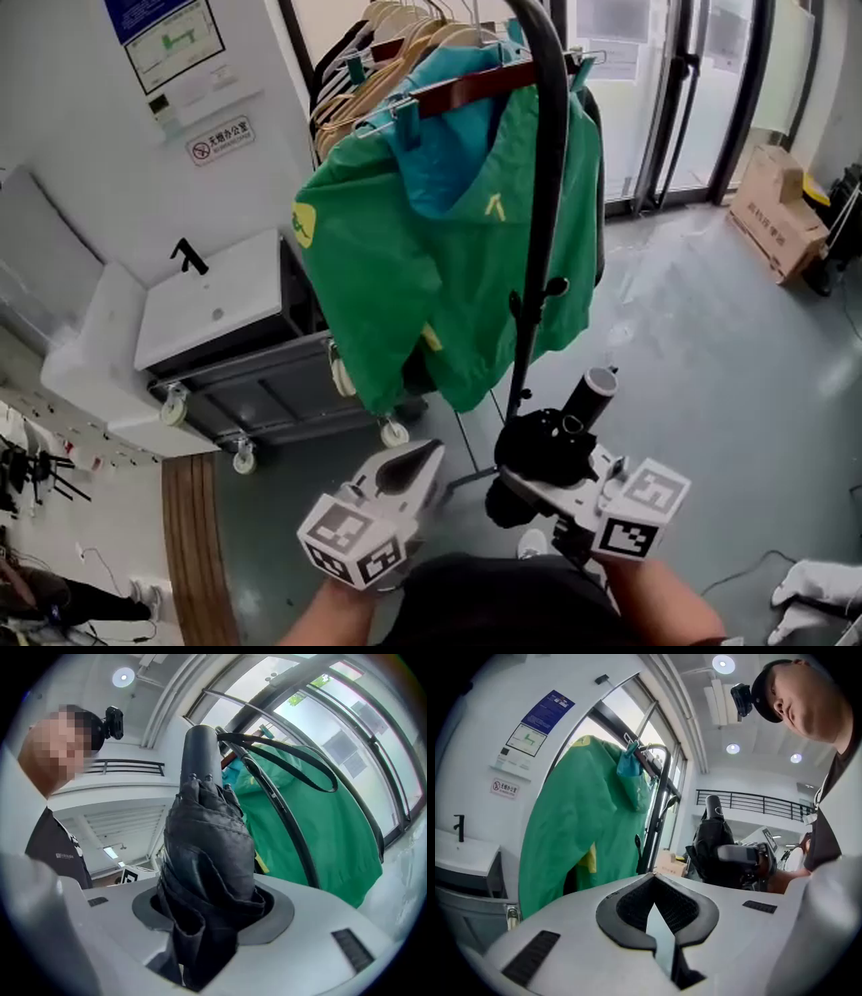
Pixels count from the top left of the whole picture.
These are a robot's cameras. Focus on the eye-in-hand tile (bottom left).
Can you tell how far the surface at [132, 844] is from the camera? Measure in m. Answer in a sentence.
The camera's distance to the surface at [132, 844] comes out to 2.97 m.
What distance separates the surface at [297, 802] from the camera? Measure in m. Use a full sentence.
The surface at [297, 802] has a depth from the camera of 0.24 m.
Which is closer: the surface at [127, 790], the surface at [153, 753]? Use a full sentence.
Between the surface at [127, 790] and the surface at [153, 753], the one closer to the camera is the surface at [127, 790].
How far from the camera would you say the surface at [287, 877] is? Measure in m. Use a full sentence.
In camera coordinates, the surface at [287, 877] has a depth of 0.24 m.
